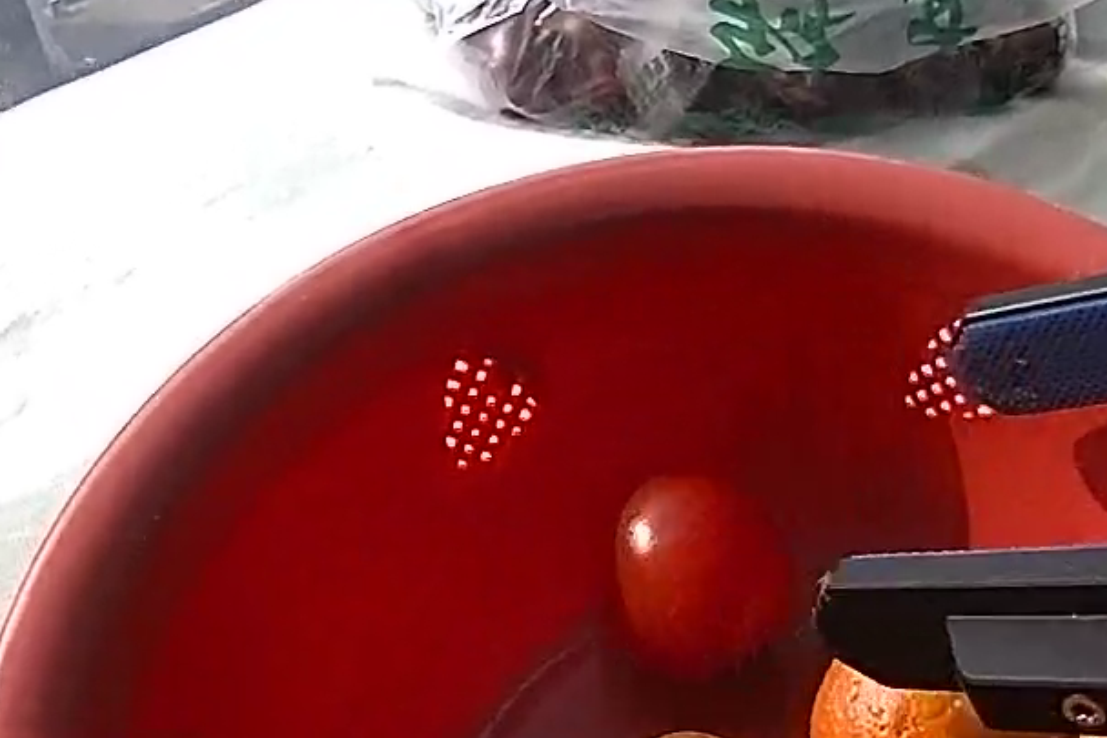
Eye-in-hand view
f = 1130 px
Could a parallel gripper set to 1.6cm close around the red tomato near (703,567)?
No.
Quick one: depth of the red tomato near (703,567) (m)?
About 0.16m.
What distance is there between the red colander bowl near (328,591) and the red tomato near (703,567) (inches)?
About 2in.
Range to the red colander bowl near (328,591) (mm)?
About 167mm.
